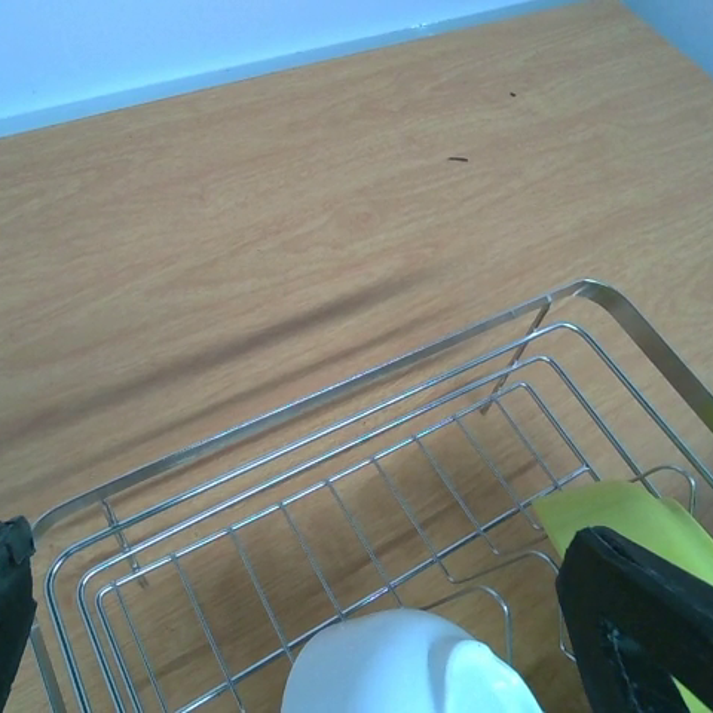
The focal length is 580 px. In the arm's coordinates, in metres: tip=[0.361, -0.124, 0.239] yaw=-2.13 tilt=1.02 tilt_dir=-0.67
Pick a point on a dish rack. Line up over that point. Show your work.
Dish rack: at (382, 490)
Where the gripper would land: (220, 658)
Offset right in the image ≈ 0.090 m
Offset up in the image ≈ 0.090 m
Image right, in the arm's axes = (cos(yaw), sin(yaw)) = (cos(-2.13), sin(-2.13)) = (-0.531, -0.848)
Image up, in the arm's axes = (-sin(yaw), cos(yaw)) = (0.848, -0.531)
Move = offset right * image right + offset up * image up = 0.090 * (-0.531, -0.848) + 0.090 * (0.848, -0.531) = (0.029, -0.124) m
Goal = tip + move = (0.361, -0.124) + (0.029, -0.124) = (0.390, -0.248) m
Length of the move = sqrt(0.029^2 + (-0.124)^2) = 0.127 m
Already lined up (within 0.02 m)? 0.127 >= 0.02, so no
